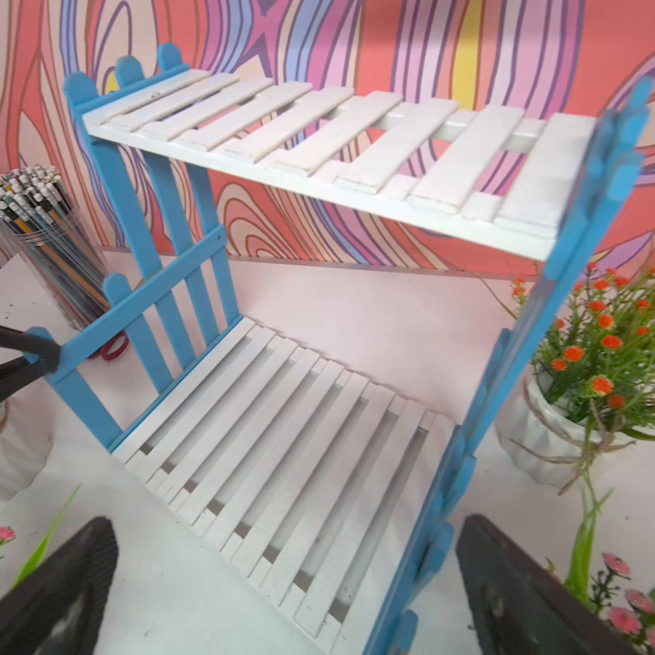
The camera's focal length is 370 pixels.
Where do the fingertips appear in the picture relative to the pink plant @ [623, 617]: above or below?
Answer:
Above
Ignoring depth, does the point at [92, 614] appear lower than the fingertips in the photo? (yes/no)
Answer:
Yes
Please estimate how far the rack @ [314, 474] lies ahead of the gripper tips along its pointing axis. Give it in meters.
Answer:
~0.192 meters
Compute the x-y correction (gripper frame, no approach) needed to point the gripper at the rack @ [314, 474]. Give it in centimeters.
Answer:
2.0 centimeters right, 18.5 centimeters down
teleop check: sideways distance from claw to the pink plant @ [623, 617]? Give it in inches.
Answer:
5.7 inches right
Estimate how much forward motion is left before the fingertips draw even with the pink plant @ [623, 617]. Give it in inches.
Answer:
~1.1 inches
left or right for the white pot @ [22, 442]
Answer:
Left
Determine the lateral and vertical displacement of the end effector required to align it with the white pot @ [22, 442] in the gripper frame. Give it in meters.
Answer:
0.270 meters left, 0.171 meters down
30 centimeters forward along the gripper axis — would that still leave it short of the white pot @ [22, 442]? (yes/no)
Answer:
No
